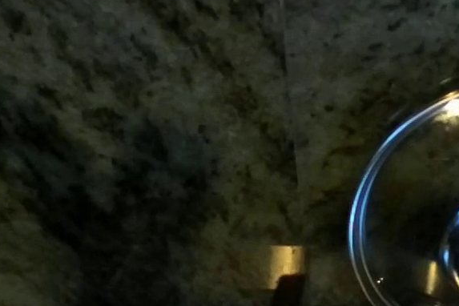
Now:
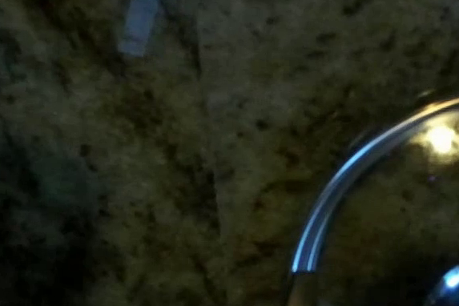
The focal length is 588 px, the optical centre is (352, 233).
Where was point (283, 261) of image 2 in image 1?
[343, 204]
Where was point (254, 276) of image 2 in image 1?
[322, 215]
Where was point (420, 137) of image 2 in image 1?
[442, 116]
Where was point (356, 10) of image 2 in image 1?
[396, 27]
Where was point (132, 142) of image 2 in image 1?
[236, 122]
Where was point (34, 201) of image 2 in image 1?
[164, 165]
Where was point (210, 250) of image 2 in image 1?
[290, 197]
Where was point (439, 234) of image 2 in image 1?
[454, 181]
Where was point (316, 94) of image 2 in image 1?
[368, 86]
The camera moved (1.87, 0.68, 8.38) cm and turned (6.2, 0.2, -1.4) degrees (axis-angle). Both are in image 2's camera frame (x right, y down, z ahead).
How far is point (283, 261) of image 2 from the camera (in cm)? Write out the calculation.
Same point in image 1: (343, 204)
Lens distortion: small
With the camera's turn undone = (343, 204) rotated by (-6.2, -0.2, 1.4) degrees = (341, 267)
Parallax in x = 341 − 283 = 58 px
Pixels from centre = 341 − 352 = -11 px
Depth = (focal length × move right − pixels from centre × move ahead) ÷ parallax = (588 × 1.87 − (-11) × 8.38) ÷ 58 = (1099.56 − (-92.18)) ÷ 58 = 1191.74 ÷ 58 = 20.5 cm
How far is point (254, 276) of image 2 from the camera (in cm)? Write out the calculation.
Same point in image 1: (322, 215)
Lens distortion: small
With the camera's turn undone = (322, 215) rotated by (-6.2, -0.2, 1.4) degrees = (320, 278)
Parallax in x = 320 − 254 = 66 px
Pixels from centre = 320 − 352 = -32 px
Depth = (focal length × move right − pixels from centre × move ahead) ÷ parallax = (588 × 1.87 − (-32) × 8.38) ÷ 66 = (1099.56 − (-268.16)) ÷ 66 = 1367.72 ÷ 66 = 20.7 cm
